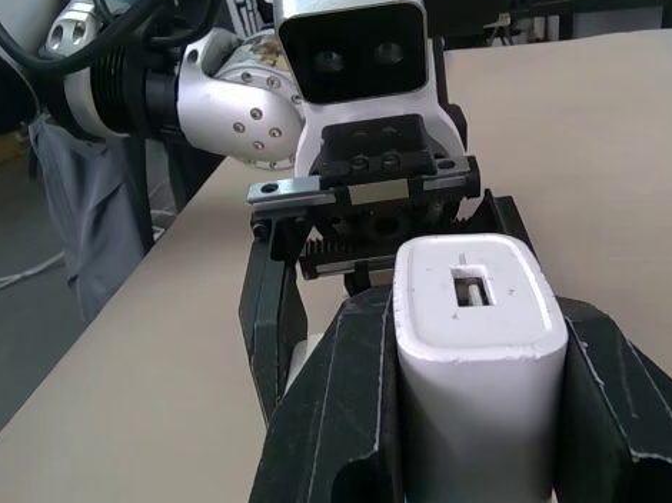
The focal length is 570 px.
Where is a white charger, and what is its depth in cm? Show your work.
Position in the image: (475, 339)
Opposite edges: (405, 404), (558, 404)
Apparent size = 558 - 405 = 153 px
Actual size: about 2.0 cm
Depth = focal length * actual size / apparent size = 570 * 2.0 / 153 = 7.5 cm
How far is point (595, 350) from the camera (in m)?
0.071
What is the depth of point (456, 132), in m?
0.190
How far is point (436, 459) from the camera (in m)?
0.075
